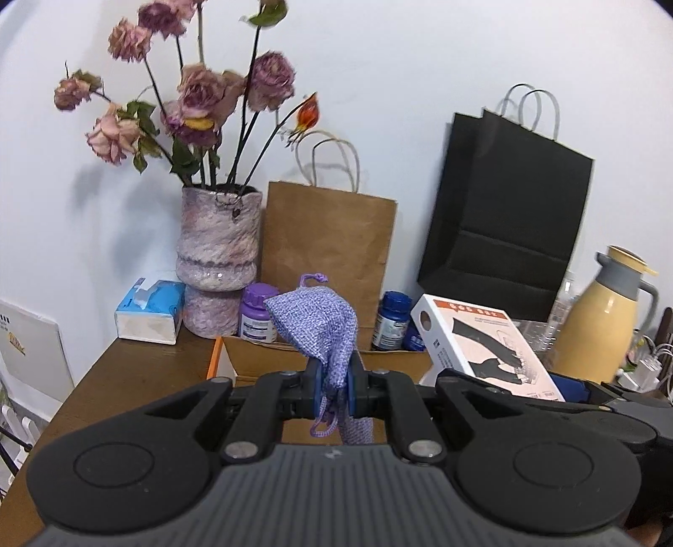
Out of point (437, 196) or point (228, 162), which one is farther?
point (437, 196)

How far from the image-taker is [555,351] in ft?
1.387

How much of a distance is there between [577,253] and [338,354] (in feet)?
2.461

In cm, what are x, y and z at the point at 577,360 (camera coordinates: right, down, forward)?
(37.9, 12.4, 37.1)

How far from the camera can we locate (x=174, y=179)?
0.497 meters

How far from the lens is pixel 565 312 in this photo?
588 millimetres

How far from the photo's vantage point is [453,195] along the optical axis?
18.31 inches

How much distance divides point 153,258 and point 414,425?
0.614 meters

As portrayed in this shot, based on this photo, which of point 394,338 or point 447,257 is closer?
point 447,257

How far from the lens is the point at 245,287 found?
46.9 cm

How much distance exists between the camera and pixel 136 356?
0.392 m

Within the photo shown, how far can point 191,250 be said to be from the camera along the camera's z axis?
416 millimetres

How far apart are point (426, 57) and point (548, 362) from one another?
1.878 ft

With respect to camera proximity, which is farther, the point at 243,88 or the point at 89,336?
the point at 89,336

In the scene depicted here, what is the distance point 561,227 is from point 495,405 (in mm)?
522

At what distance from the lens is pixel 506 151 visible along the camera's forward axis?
0.413 m

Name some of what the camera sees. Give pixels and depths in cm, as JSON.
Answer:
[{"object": "orange-edged cardboard box", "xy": [236, 358], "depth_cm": 39.5}, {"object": "tissue box", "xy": [149, 312], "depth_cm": 41.5}, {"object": "purple woven drawstring pouch", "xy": [320, 324], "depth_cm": 15.1}, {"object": "black paper bag", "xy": [505, 211], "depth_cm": 44.0}, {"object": "brown paper bag", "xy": [328, 244], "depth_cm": 48.1}, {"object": "brown table", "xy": [126, 379], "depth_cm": 34.4}]

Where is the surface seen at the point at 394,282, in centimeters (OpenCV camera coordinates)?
(11.4, 0.2, 59.1)
